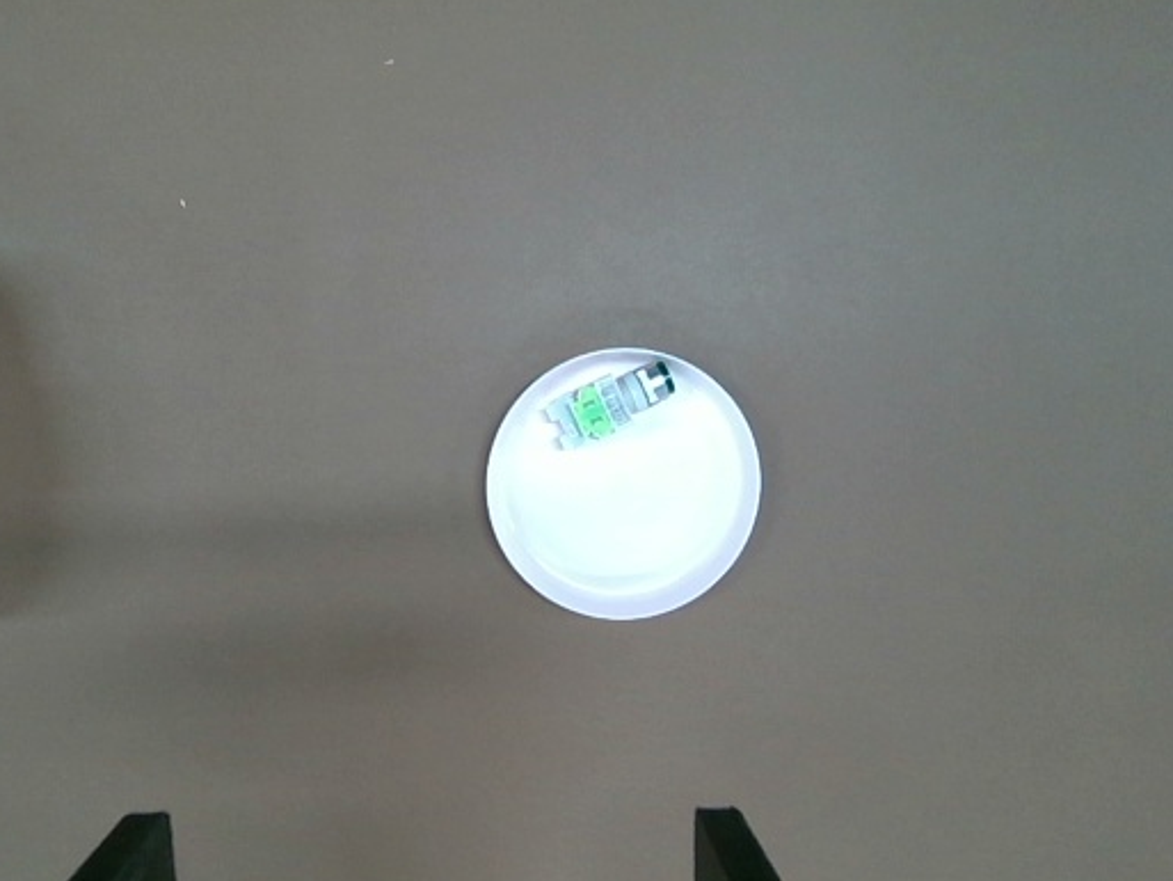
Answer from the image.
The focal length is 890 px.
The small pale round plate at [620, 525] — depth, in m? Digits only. 0.617
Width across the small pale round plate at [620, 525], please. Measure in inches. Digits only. 7.3
